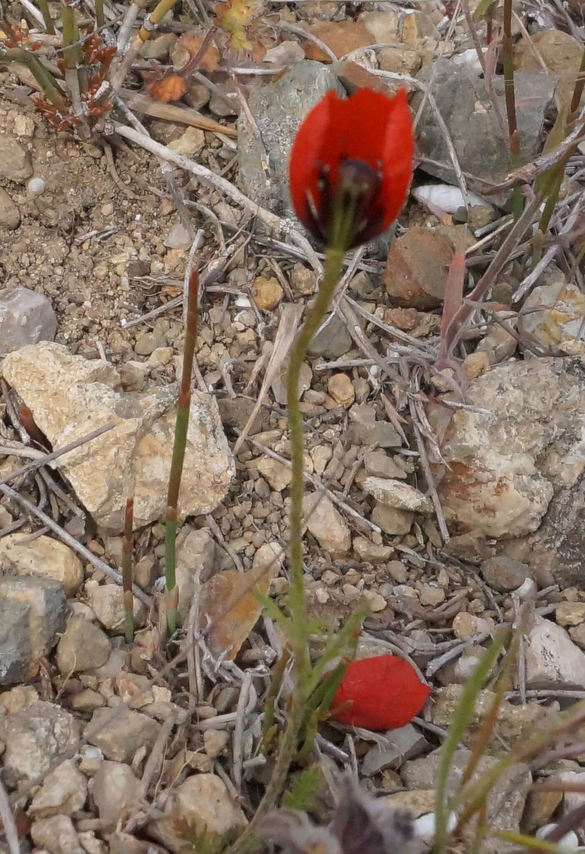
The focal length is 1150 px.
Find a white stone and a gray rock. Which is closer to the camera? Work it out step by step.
White stone: at (397, 494), depth ≈ 38.2 cm
Gray rock: at (278, 131), depth ≈ 44.6 cm
Compare the depths: 38.2 < 44.6
Answer: white stone
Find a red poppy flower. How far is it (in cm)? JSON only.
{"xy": [352, 166], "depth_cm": 23.8}
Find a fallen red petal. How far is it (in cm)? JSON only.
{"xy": [379, 694], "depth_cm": 33.5}
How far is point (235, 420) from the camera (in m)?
0.40
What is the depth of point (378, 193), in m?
0.24
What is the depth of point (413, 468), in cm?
40.1
